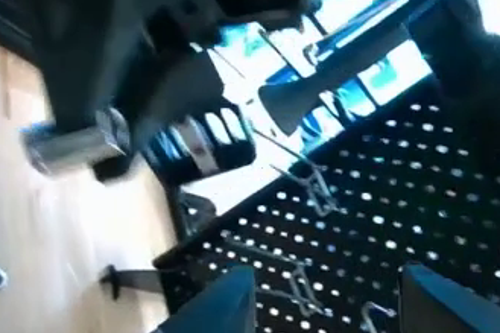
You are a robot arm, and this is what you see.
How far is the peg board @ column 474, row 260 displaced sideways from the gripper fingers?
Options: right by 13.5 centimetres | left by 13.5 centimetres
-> right by 13.5 centimetres
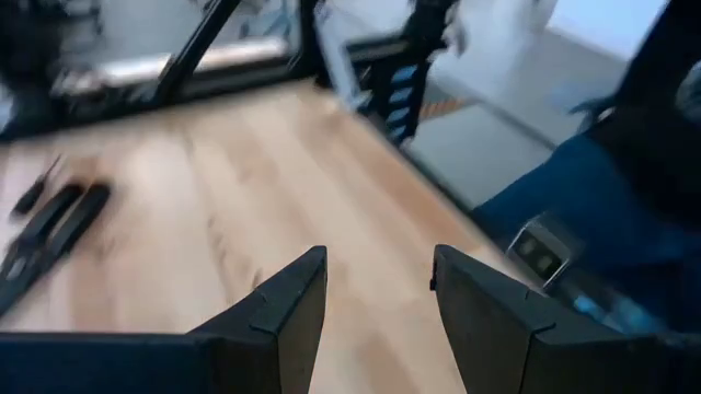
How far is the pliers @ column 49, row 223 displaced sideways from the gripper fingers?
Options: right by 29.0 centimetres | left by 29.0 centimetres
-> left by 29.0 centimetres
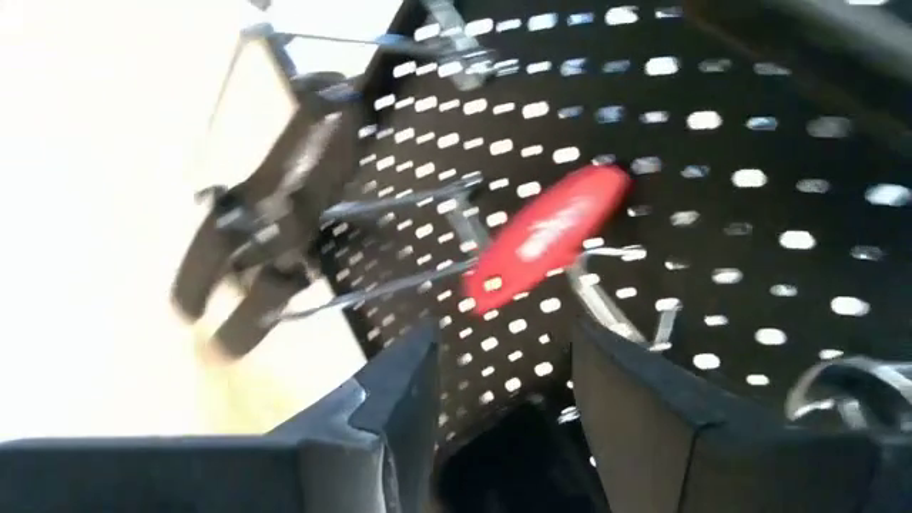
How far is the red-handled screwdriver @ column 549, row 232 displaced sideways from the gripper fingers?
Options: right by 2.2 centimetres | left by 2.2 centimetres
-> right by 2.2 centimetres
